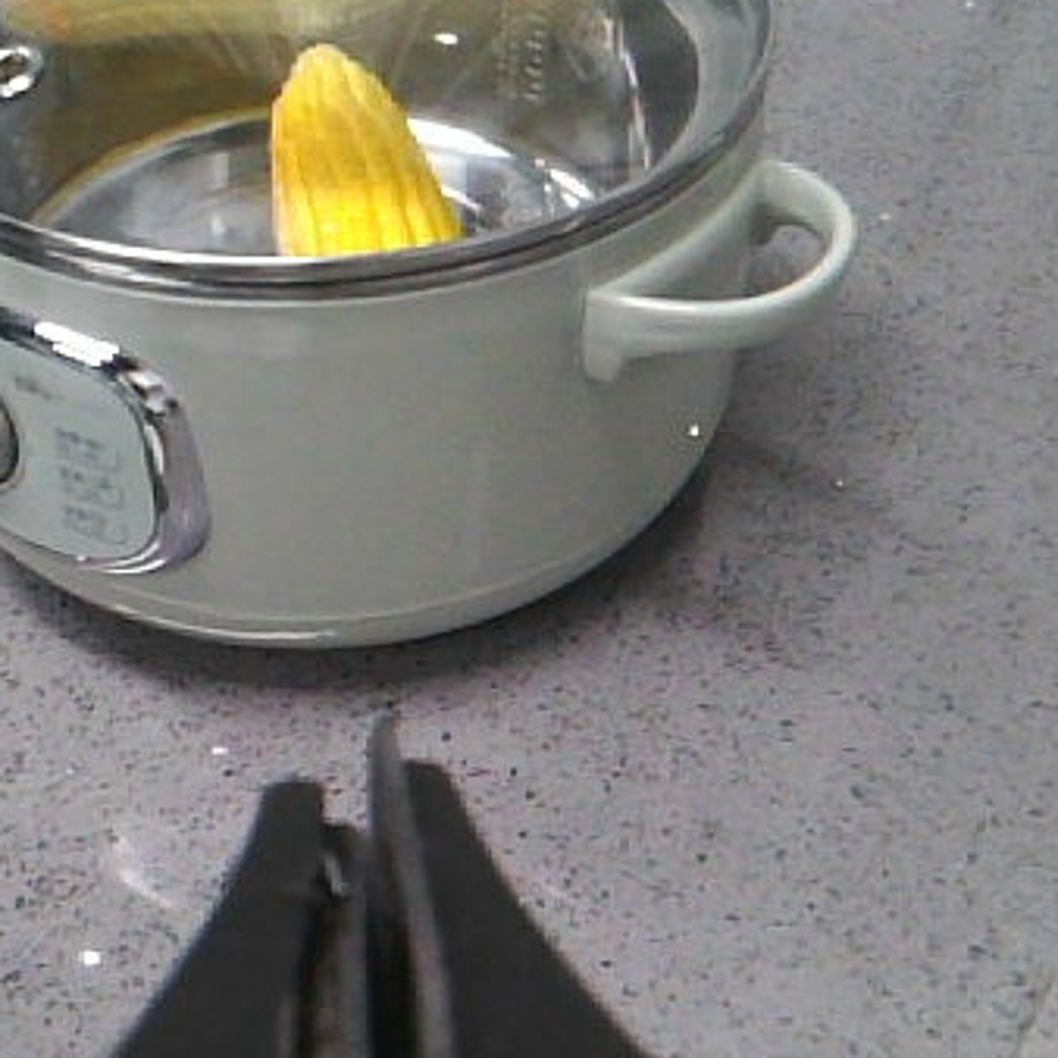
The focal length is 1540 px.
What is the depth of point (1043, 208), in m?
0.563
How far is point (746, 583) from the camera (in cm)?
43.7
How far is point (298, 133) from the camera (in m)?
0.450
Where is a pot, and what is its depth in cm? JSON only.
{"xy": [239, 442], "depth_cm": 34.4}
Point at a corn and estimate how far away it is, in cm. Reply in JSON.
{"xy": [352, 176], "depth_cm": 42.4}
